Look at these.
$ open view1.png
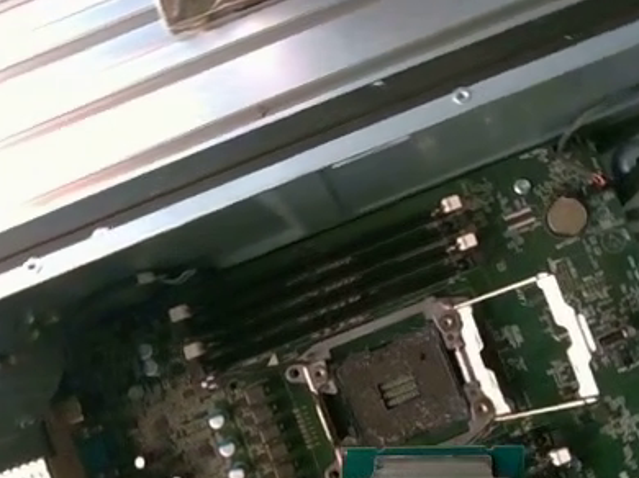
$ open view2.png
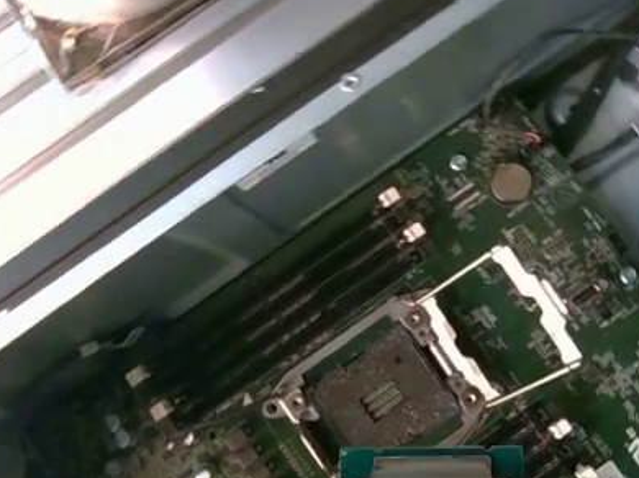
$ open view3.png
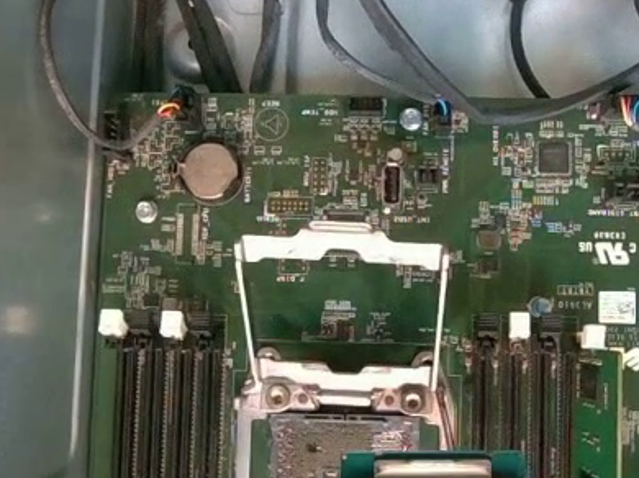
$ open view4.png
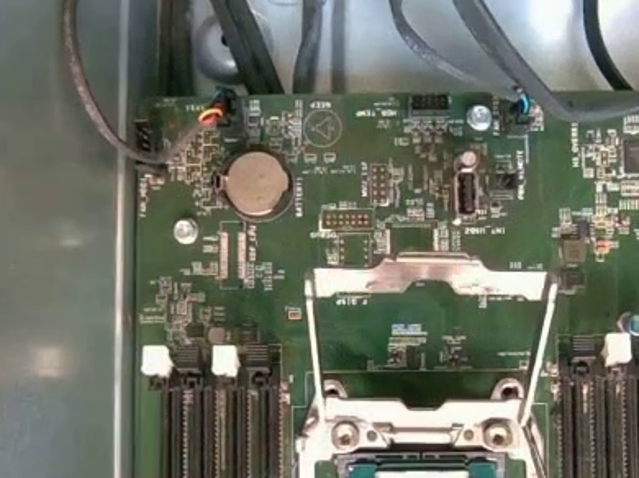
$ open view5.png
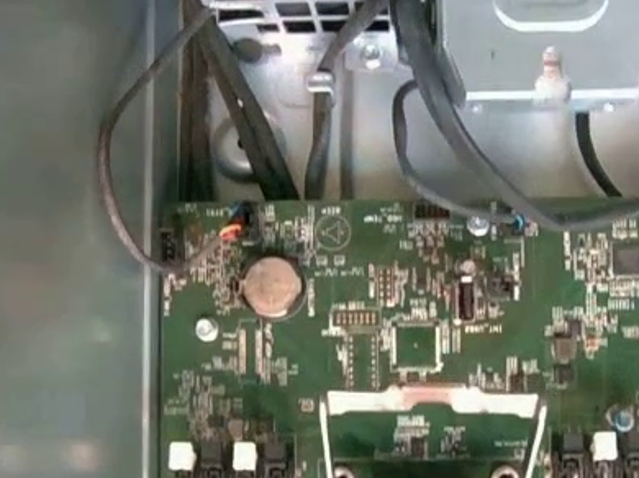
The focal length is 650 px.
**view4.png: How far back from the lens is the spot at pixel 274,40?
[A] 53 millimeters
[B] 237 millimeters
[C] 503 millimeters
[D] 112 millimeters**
B

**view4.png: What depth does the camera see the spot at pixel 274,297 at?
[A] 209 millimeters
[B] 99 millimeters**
A

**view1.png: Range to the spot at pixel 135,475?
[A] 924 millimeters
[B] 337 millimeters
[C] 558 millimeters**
B

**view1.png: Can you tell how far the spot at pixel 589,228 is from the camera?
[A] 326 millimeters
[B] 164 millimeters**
A

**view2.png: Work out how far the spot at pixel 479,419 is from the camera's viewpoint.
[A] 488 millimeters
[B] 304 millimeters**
B

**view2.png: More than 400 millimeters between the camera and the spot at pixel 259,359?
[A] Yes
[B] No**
B

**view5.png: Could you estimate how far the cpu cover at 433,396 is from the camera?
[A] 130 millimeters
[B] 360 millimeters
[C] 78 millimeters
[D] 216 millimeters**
D

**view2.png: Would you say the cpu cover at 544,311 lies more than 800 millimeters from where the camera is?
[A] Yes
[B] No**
B

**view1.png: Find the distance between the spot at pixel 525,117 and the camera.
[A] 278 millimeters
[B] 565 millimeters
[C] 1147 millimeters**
A

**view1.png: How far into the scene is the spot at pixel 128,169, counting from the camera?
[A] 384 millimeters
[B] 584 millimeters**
A

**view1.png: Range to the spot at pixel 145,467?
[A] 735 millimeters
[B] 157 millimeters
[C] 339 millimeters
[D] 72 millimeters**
C

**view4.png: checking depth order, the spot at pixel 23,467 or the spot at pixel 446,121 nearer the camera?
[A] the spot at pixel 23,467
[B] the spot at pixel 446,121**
A

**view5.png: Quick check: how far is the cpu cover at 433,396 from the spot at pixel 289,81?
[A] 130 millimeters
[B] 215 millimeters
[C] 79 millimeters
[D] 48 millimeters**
A

